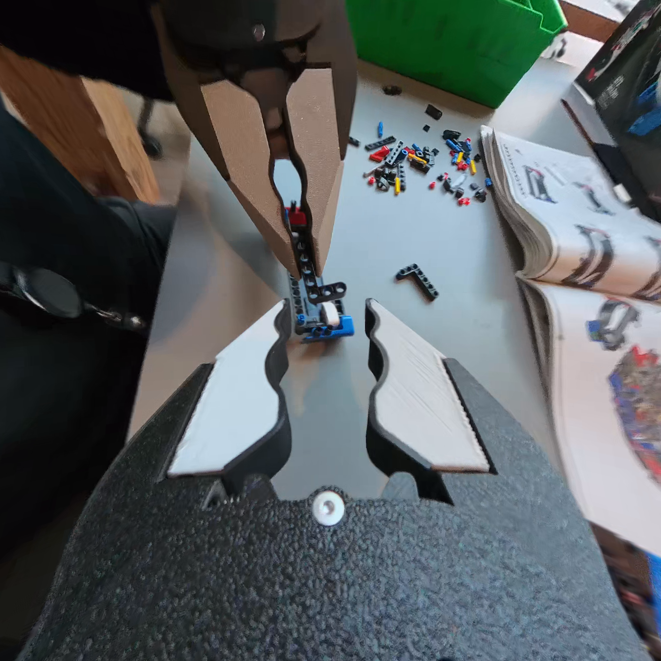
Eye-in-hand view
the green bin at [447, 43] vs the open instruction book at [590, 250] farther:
The green bin.
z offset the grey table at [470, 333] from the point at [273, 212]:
10.1 cm.
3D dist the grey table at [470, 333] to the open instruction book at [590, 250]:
13.7 cm.
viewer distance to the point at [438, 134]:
37.2 cm.
